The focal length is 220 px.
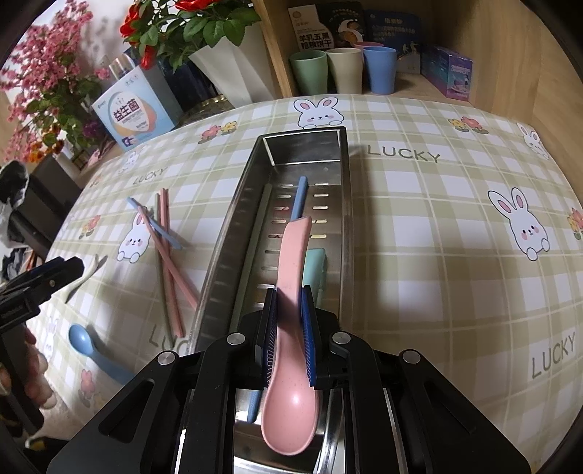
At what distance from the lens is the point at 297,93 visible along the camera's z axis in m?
0.362

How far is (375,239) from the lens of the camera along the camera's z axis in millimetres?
175

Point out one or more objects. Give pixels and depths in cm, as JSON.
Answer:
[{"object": "green chopstick", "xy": [255, 237], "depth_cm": 20.1}, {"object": "steel utensil tray", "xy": [222, 233], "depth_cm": 16.3}, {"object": "green spoon", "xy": [314, 270], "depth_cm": 15.6}, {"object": "blue chopstick", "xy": [299, 197], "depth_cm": 21.0}, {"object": "pink spoon", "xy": [292, 401], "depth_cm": 10.1}]

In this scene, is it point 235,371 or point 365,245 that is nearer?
point 235,371

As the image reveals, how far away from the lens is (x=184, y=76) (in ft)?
1.587

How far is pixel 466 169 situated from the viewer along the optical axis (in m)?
0.191

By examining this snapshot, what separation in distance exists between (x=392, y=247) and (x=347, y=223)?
5.4 centimetres

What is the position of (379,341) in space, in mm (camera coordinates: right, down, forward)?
(62, 67, 132)

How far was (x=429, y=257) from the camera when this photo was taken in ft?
0.504

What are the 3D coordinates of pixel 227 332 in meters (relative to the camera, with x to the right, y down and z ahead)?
(-0.045, 0.068, 0.156)

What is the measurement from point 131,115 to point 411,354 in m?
0.770

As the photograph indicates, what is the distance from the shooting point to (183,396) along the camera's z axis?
0.056 m

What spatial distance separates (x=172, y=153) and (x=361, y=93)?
40.1cm

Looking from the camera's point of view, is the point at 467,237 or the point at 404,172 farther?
the point at 404,172

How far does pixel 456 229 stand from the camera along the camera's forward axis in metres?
0.159

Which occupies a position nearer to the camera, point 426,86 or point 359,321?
point 359,321

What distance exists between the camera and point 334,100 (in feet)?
1.030

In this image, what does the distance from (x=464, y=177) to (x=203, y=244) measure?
0.292 metres
